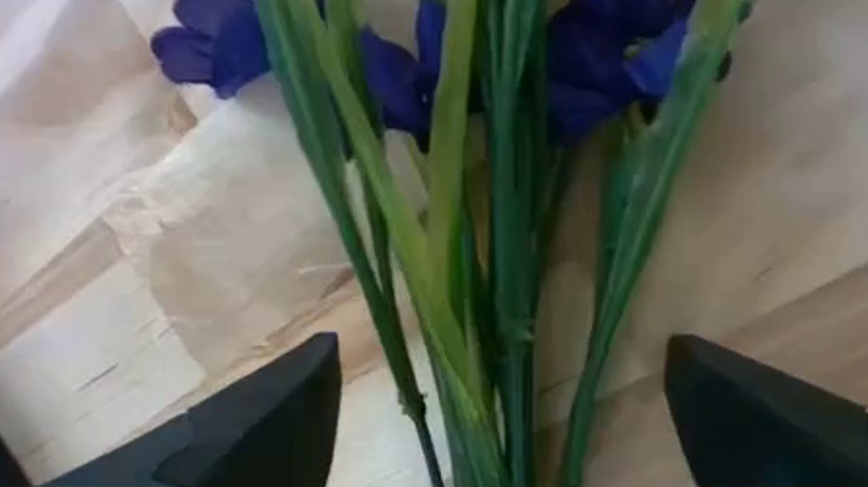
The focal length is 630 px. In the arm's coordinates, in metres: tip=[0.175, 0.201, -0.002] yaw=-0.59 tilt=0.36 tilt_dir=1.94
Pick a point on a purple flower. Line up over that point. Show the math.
Purple flower: pixel (624, 14)
Where the gripper would land: (508, 359)
Offset right in the image ~ 0.019 m
Offset up in the image ~ 0.055 m
Image right, in the arm's axes = (cos(yaw), sin(yaw)) = (cos(-0.59), sin(-0.59)) = (0.831, -0.556)
Image up, in the arm's axes = (-sin(yaw), cos(yaw)) = (0.556, 0.831)
Move = offset right * image right + offset up * image up = 0.019 * (0.831, -0.556) + 0.055 * (0.556, 0.831) = (0.046, 0.035) m
Goal = tip + move = (0.175, 0.201) + (0.046, 0.035) = (0.221, 0.236) m
Distance to move = sqrt(0.046**2 + 0.035**2) = 0.058 m
Lined up to begin with (within 0.02 m)? 0.058 >= 0.02, so no
